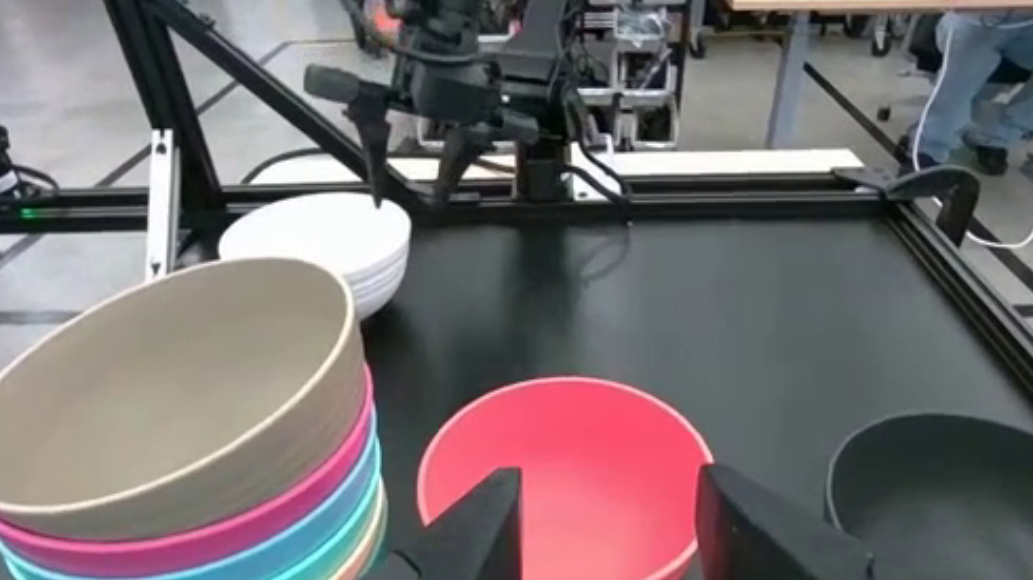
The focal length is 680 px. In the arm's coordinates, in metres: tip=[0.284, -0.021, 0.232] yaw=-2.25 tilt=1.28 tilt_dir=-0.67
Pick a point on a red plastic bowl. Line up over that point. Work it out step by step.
Red plastic bowl: pixel (608, 454)
Spot straight below the gripper: below the image
Offset right in the image: about 0.019 m
Offset up in the image: about 0.215 m
Image right, in the arm's axes = (cos(yaw), sin(yaw)) = (cos(-2.25), sin(-2.25)) = (-0.628, -0.778)
Image up, in the arm's axes = (-sin(yaw), cos(yaw)) = (0.778, -0.628)
Move = offset right * image right + offset up * image up = 0.019 * (-0.628, -0.778) + 0.215 * (0.778, -0.628) = (0.155, -0.150) m
Goal = tip + move = (0.284, -0.021) + (0.155, -0.150) = (0.439, -0.171) m
Distance to move = sqrt(0.155^2 + (-0.150)^2) = 0.216 m
Already lined up (within 0.02 m)? 0.216 >= 0.02, so no
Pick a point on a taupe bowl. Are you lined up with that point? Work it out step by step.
Taupe bowl: pixel (182, 403)
Spot straight below the gripper: below the image
Offset right in the image: about -0.195 m
Offset up in the image: about 0.182 m
Image right, in the arm's axes = (cos(yaw), sin(yaw)) = (cos(-2.25), sin(-2.25)) = (-0.628, -0.778)
Image up, in the arm's axes = (-sin(yaw), cos(yaw)) = (0.778, -0.628)
Move = offset right * image right + offset up * image up = -0.195 * (-0.628, -0.778) + 0.182 * (0.778, -0.628) = (0.264, 0.037) m
Goal = tip + move = (0.284, -0.021) + (0.264, 0.037) = (0.548, 0.016) m
Distance to move = sqrt(0.264^2 + 0.037^2) = 0.267 m
Lined up (within 0.02 m)? 0.267 >= 0.02, so no
